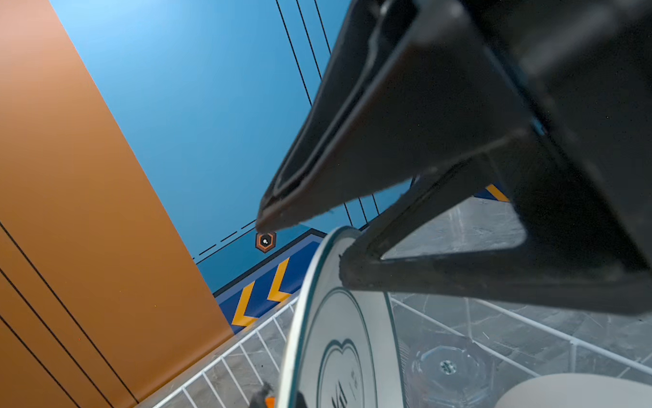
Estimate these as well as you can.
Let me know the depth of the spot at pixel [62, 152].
around 16.6 inches
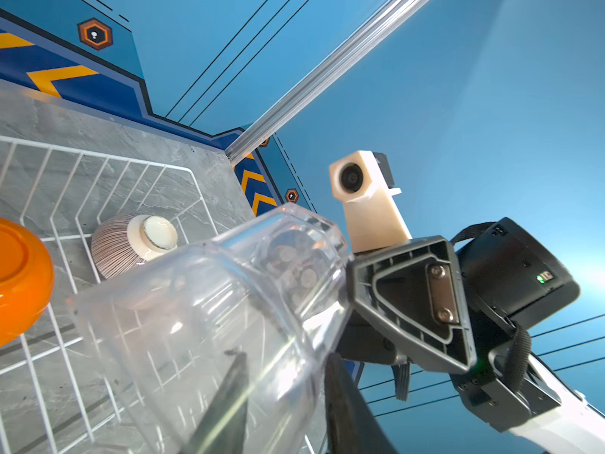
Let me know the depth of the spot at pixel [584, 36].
around 21.4 inches
